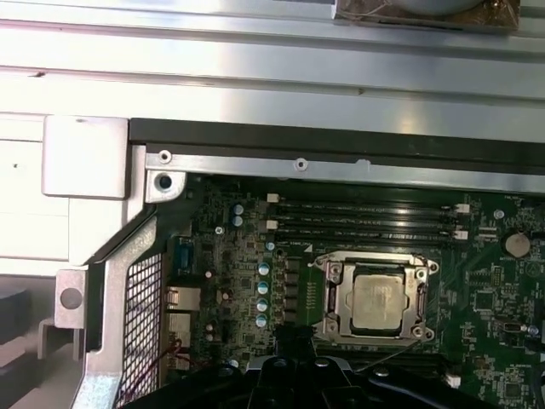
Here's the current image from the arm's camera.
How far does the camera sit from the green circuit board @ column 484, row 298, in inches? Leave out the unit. 10.9
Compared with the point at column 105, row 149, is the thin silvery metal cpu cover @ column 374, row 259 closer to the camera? No
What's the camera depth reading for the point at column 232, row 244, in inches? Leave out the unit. 10.7
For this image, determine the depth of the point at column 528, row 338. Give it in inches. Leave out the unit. 10.9
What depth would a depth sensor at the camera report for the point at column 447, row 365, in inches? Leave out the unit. 10.4
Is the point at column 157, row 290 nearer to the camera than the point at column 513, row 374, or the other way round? point at column 157, row 290
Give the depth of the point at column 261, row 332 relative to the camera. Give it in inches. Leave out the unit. 10.8
